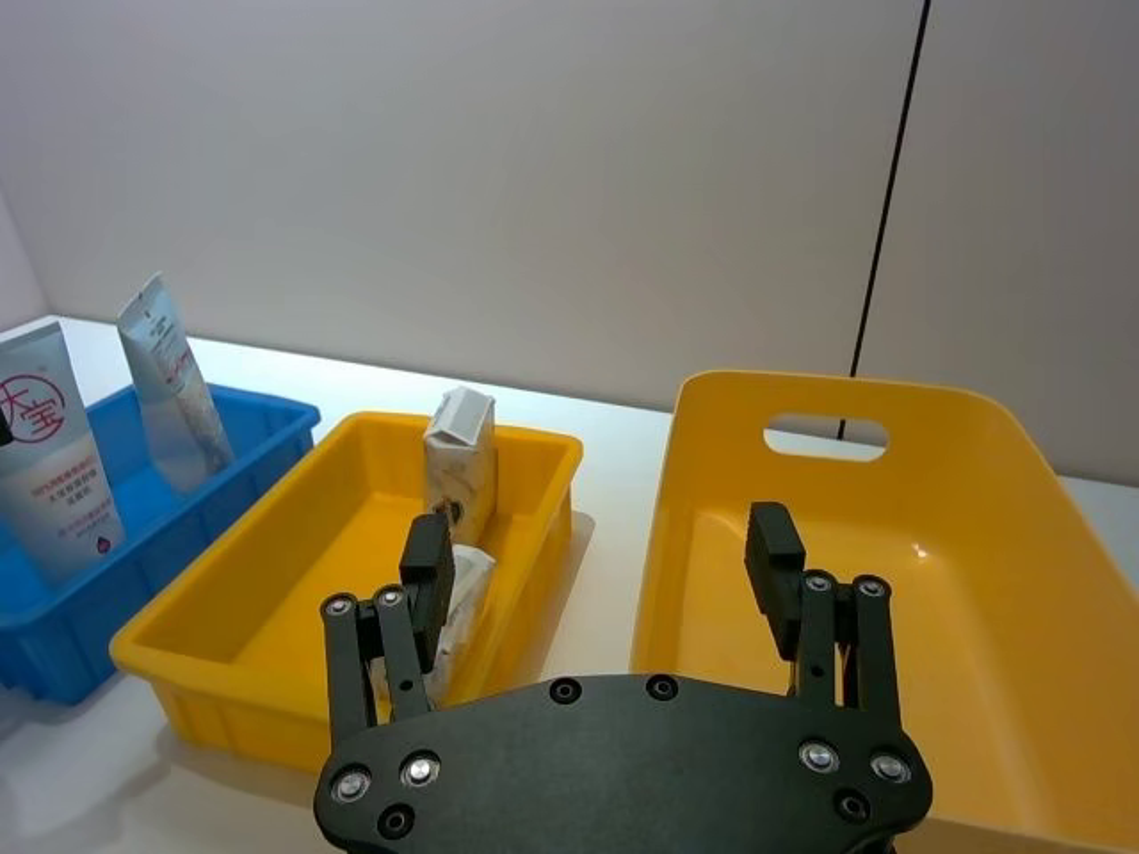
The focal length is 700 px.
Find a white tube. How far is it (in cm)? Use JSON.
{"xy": [45, 472], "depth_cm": 38.2}
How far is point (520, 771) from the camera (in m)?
0.108
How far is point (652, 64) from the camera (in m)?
0.510
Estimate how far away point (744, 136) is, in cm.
51.7
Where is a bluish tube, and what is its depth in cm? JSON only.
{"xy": [173, 385], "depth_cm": 44.8}
